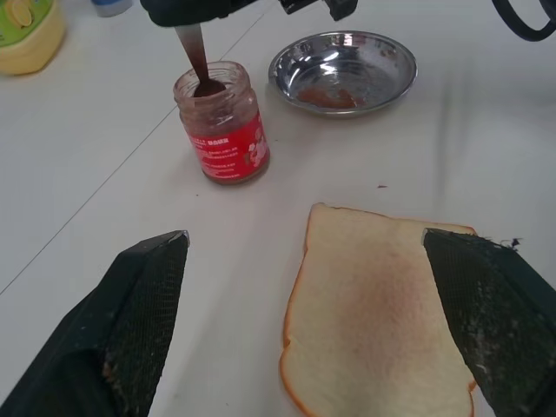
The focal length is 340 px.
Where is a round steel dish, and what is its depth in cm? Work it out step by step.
Position in the image: (344, 72)
Opposite edges: (268, 73), (416, 73)
Span in pixels = 416 − 268 = 148 px
True span ≈ 13.7 cm
Depth = focal length × true span / span in pixels = 340 × 13.7 / 148 = 31.5 cm
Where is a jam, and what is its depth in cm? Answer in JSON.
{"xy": [222, 126], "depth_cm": 22.5}
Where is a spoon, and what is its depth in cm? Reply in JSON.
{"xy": [197, 62], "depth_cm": 21.2}
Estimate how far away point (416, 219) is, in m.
0.230
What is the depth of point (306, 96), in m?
0.331
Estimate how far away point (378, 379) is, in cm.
16.3
